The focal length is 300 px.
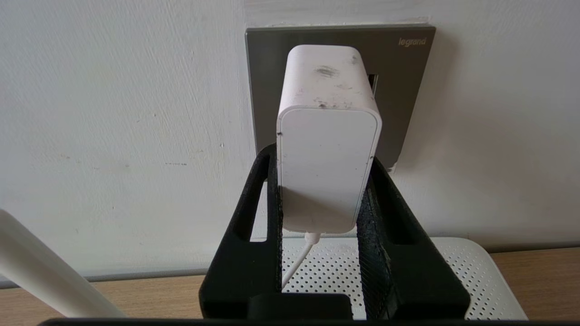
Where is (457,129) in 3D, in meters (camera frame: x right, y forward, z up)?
(0.116, 0.198, 0.027)

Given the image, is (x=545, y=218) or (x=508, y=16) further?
(x=545, y=218)

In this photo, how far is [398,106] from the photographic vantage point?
6.65 inches

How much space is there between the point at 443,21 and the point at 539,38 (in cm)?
5.9

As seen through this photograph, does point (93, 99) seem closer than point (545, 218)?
Yes

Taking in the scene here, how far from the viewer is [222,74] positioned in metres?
0.16

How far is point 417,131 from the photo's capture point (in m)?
0.20

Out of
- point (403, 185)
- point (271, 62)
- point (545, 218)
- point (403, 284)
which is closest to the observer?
point (403, 284)

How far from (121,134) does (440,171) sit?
8.88 inches

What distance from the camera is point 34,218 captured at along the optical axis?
22.5 centimetres

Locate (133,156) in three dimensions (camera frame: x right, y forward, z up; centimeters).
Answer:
(-10.2, 19.3, 0.7)

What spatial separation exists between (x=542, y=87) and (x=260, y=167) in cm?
19.0

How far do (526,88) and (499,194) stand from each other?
0.325ft

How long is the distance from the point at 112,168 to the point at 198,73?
0.315 feet

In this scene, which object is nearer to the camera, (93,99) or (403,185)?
(93,99)

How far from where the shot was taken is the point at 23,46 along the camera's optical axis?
14.8 centimetres

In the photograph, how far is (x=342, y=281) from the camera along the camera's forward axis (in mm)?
211

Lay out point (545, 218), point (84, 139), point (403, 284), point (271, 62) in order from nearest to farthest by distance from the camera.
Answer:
point (403, 284), point (271, 62), point (84, 139), point (545, 218)

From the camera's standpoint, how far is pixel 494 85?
178 mm

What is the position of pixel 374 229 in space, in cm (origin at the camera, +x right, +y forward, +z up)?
(2.5, 8.6, -1.8)

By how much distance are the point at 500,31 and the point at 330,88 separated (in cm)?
13.1

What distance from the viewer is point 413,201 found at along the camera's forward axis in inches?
9.48

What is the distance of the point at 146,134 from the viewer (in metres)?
0.18
